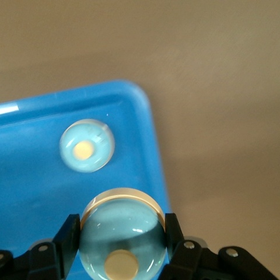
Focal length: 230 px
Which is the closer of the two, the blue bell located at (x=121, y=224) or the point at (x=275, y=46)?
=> the blue bell located at (x=121, y=224)
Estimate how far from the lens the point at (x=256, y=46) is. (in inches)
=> 11.7 in
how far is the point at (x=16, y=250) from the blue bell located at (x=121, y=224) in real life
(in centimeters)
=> 24.4 cm
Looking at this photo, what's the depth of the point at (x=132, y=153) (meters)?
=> 0.295 m
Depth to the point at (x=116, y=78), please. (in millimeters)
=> 284 mm
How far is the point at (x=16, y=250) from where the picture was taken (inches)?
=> 11.7 in
